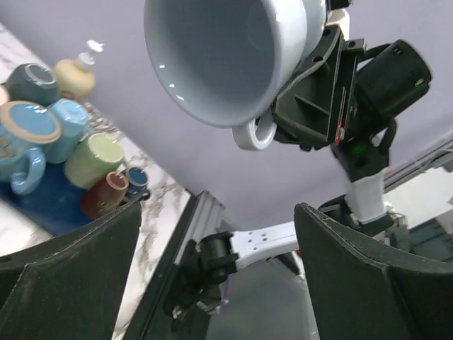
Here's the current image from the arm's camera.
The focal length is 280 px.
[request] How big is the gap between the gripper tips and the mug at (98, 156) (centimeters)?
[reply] 44.2
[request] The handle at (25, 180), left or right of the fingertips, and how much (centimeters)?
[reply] left 32.8
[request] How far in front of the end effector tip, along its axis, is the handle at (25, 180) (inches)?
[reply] 7.9
